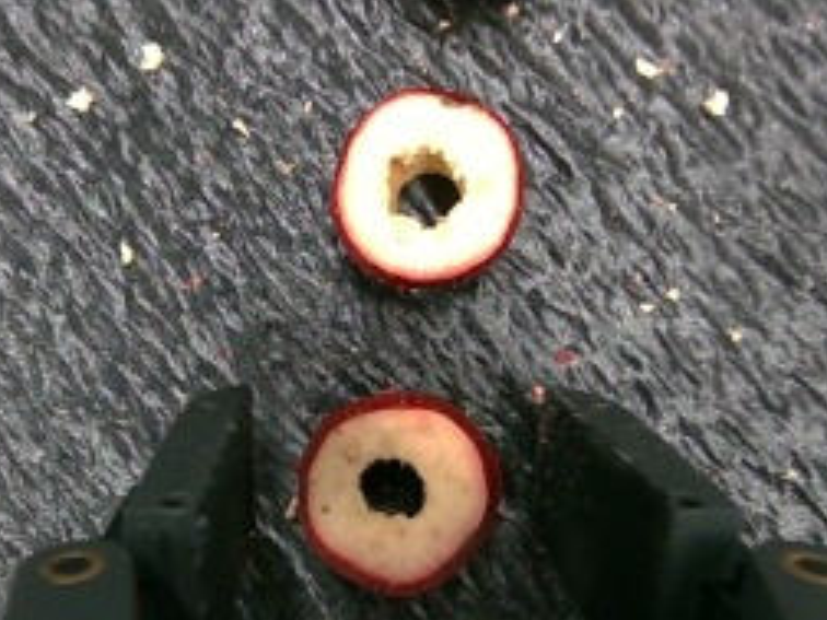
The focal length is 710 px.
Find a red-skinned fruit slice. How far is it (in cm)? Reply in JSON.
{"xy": [398, 464], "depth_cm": 10.5}
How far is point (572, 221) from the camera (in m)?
0.117
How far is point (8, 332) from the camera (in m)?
0.125
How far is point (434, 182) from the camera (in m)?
0.115
